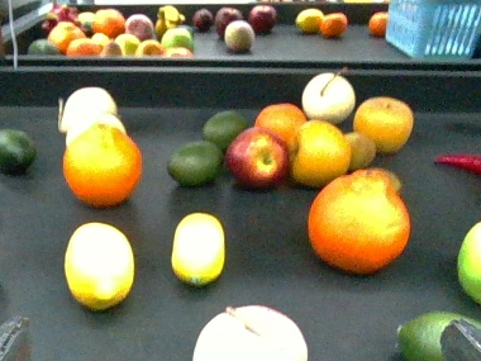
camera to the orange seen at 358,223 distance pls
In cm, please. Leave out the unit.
49
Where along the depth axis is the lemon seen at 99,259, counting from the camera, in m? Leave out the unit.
0.46
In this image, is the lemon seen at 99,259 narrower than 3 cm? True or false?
false
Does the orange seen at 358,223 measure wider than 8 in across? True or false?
false
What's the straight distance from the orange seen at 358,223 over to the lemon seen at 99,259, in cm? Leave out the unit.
25
